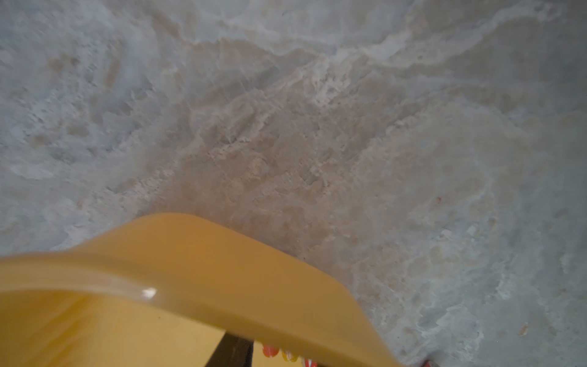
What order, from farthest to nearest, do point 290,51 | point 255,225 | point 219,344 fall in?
point 255,225
point 290,51
point 219,344

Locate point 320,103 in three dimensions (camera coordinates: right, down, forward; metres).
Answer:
(0.018, -0.041, 0.100)

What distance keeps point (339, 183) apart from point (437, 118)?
58 mm

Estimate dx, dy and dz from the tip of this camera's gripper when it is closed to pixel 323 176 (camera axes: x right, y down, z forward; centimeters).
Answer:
(2.0, -5.9, 1.4)

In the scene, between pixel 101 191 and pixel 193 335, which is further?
pixel 193 335

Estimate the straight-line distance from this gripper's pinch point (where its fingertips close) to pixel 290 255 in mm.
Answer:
30

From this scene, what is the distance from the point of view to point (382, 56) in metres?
0.097

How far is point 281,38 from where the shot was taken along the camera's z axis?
0.304ft

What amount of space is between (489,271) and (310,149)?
13.9 centimetres

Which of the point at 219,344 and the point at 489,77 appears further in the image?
the point at 489,77

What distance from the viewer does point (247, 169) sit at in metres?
0.107

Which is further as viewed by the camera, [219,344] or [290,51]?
[290,51]

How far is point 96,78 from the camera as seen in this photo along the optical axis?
0.093m

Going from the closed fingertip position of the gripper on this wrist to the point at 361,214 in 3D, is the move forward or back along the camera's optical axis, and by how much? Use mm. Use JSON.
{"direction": "forward", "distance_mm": 21}

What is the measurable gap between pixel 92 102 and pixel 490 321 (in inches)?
10.51

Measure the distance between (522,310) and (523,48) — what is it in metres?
0.155

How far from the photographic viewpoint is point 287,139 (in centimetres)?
10.4

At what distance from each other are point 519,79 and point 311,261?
13.8 cm

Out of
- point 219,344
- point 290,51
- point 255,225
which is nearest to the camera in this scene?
point 219,344

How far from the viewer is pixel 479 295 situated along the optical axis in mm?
136

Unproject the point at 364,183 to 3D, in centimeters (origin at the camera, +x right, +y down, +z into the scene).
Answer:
(4.4, -0.6, 11.2)

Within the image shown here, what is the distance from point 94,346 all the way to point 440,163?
0.225m

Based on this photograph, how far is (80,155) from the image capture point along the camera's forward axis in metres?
0.100

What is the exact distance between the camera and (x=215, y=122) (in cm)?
10.0

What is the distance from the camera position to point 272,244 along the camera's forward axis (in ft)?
0.386

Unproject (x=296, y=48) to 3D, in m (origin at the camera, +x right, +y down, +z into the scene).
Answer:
(0.005, -0.062, 0.094)

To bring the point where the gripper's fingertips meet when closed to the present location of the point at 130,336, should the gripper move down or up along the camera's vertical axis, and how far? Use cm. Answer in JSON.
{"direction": "down", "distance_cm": 3.1}
